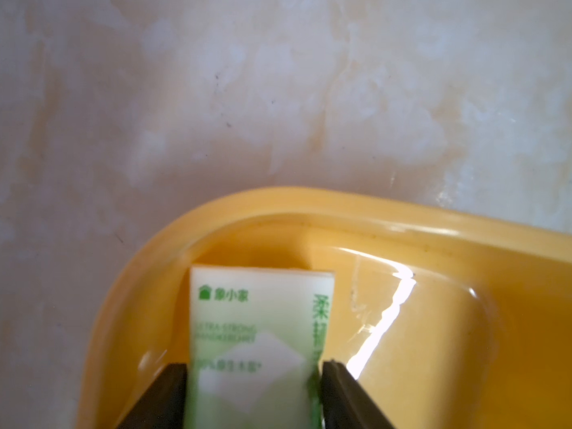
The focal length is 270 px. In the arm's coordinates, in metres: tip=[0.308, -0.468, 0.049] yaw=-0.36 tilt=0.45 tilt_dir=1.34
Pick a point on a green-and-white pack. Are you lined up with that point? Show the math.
Green-and-white pack: at (233, 358)
Going straight down, the gripper lands at: (251, 377)
Gap right in the image ≈ -0.004 m
Gap up in the image ≈ 0.013 m
Image right, in the arm's axes = (cos(yaw), sin(yaw)) = (cos(-0.36), sin(-0.36)) = (0.936, -0.352)
Image up, in the arm's axes = (-sin(yaw), cos(yaw)) = (0.352, 0.936)
Move = gap right · image right + gap up · image up = -0.004 · (0.936, -0.352) + 0.013 · (0.352, 0.936) = (0.001, 0.014) m
Target = tip + move = (0.308, -0.468) + (0.001, 0.014) = (0.309, -0.454) m
Length of the move = √(0.001² + 0.014²) = 0.014 m
Lined up (within 0.02 m)? 0.014 < 0.02, so yes
